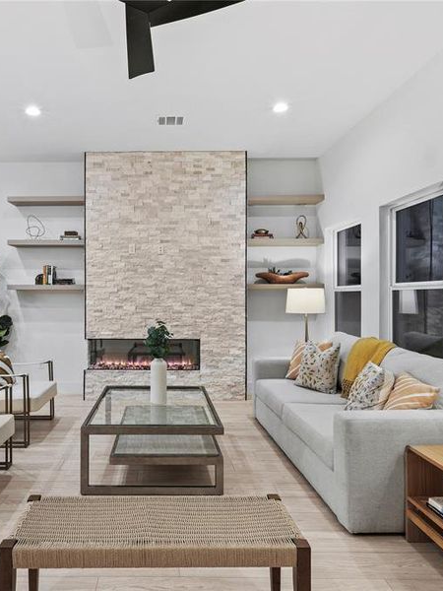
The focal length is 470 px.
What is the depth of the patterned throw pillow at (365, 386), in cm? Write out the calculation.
Edge pixels: (372, 362), (360, 410)
True size ~ 30.8 cm
Apparent size = sqrt((372 - 360)**2 + (410 - 362)**2) = 49 px
Depth = focal length * true size / apparent size = 470 * 30.8 / 49 = 295.4 cm
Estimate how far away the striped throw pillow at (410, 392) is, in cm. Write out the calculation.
Edge pixels: (389, 392), (438, 392)
True size ~ 27.8 cm
Apparent size = 438 - 389 = 49 px
Depth = focal length * true size / apparent size = 470 * 27.8 / 49 = 266.7 cm
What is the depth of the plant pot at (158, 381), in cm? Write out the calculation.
Edge pixels: (158, 358), (158, 404)
True size ~ 34.7 cm
Apparent size = 404 - 358 = 46 px
Depth = focal length * true size / apparent size = 470 * 34.7 / 46 = 354.5 cm
